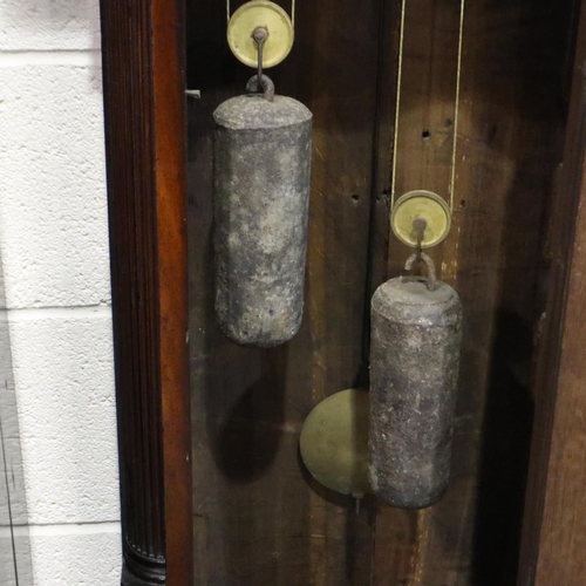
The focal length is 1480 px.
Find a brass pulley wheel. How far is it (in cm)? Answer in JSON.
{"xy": [423, 211], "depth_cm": 123.5}
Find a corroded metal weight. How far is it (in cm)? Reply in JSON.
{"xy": [260, 216], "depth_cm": 115.2}
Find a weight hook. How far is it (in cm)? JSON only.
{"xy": [428, 265], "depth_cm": 123.1}
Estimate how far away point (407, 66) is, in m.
1.28
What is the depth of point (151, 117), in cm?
111.4
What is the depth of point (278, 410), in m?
1.38
